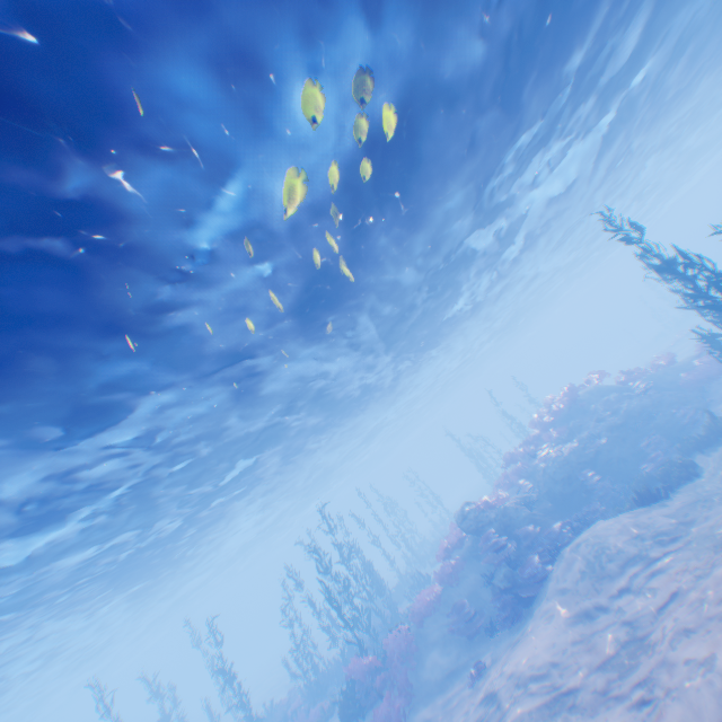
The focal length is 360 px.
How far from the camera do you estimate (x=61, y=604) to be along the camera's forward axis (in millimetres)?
19812

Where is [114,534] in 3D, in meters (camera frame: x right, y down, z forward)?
(-11.64, 8.18, 17.05)

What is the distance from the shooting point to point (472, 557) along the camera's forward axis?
1744cm

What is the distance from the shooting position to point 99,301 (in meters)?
7.43

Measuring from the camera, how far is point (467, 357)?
42.7 metres

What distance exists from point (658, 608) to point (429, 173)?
40.6 feet

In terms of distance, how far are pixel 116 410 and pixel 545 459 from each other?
18.7 m

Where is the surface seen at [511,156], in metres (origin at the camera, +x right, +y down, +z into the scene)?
(5.59, -7.60, 13.40)

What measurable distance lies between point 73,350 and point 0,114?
4746mm

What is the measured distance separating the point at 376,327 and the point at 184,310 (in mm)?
10228

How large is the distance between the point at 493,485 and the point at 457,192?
18908mm

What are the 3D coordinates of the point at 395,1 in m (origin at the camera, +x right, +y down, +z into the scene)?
(0.63, -6.53, 6.56)

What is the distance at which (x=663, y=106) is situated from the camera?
19562mm

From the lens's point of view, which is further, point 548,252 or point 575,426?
point 548,252

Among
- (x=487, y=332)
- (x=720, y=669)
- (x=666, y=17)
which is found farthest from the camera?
(x=487, y=332)

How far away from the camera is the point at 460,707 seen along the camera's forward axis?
11078 millimetres

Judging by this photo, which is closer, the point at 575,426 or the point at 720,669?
the point at 720,669

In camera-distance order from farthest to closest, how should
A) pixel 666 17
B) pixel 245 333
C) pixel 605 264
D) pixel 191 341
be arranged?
pixel 605 264 > pixel 666 17 > pixel 245 333 > pixel 191 341

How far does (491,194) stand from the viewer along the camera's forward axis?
14.7 meters

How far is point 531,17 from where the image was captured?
8.88 m

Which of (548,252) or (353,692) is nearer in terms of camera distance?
(353,692)

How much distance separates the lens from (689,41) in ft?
50.6

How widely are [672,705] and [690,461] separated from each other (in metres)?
11.5
